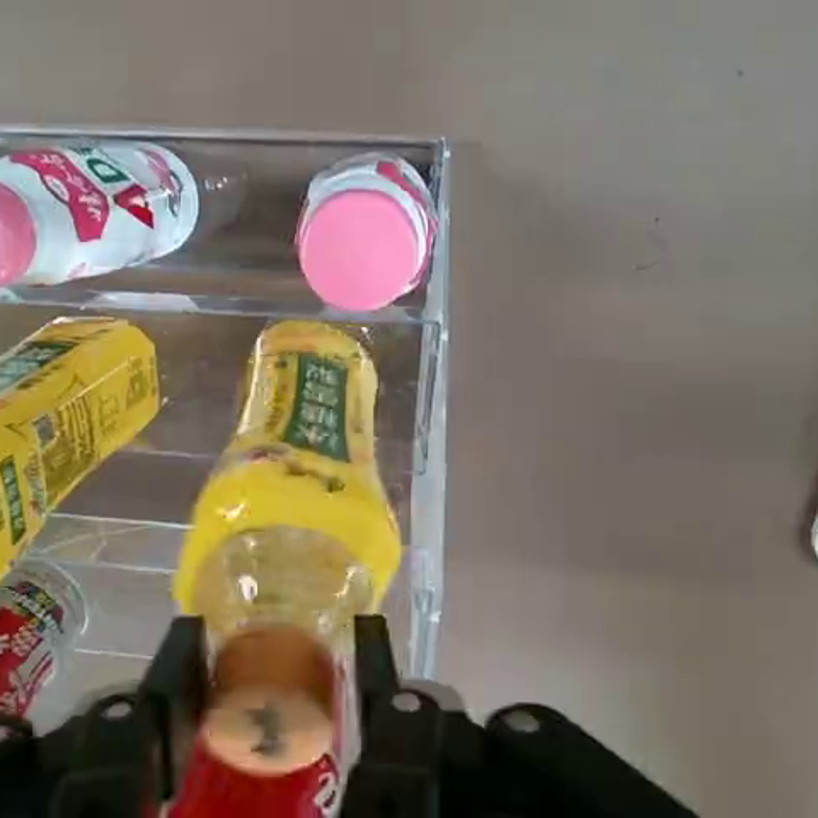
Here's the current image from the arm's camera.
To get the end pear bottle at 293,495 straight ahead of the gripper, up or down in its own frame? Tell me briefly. Shift up.
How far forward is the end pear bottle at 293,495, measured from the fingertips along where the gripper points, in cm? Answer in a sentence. The end pear bottle at 293,495 lies ahead of the gripper tips, along the gripper axis, by 2.4 cm.
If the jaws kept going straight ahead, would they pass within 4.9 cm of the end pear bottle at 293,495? Yes.
